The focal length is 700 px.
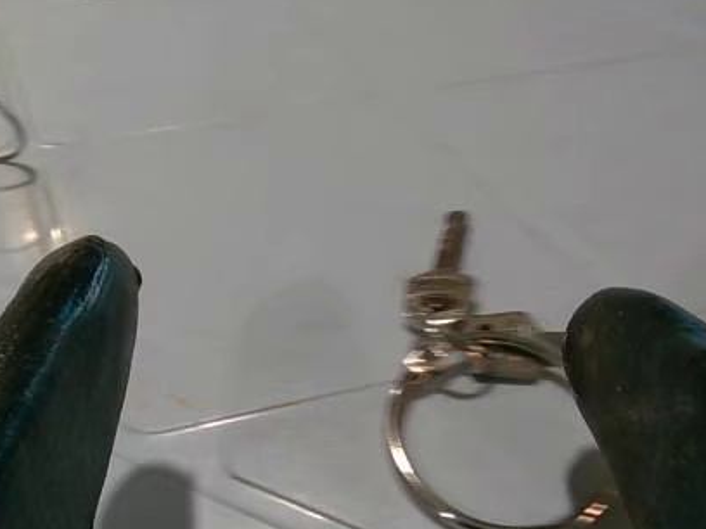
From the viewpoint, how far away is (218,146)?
18.8 cm

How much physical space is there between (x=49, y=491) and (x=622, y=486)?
0.232 ft

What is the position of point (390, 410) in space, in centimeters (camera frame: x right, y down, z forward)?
(0.7, 2.7, 12.6)

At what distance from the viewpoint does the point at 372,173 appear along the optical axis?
0.178 meters

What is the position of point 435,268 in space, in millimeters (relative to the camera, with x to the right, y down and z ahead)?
(18, 1, 151)

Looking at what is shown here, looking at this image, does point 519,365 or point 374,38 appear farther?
point 374,38

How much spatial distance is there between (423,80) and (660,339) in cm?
14.9

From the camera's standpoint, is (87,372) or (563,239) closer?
(87,372)

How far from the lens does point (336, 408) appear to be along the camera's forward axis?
0.125 metres

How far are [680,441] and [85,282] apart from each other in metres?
0.070

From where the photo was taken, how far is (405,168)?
180 mm

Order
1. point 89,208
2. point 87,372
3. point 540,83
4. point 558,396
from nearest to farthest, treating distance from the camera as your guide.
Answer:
point 87,372 < point 558,396 < point 89,208 < point 540,83

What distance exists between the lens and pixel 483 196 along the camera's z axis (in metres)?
0.171

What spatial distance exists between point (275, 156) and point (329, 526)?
4.09 inches

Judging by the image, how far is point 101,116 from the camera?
0.650ft

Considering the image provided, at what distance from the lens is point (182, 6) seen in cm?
25.7

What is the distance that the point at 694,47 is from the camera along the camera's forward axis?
0.235m

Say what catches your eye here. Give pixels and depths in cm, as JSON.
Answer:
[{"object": "silver keys", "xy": [464, 324], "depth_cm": 13.9}]
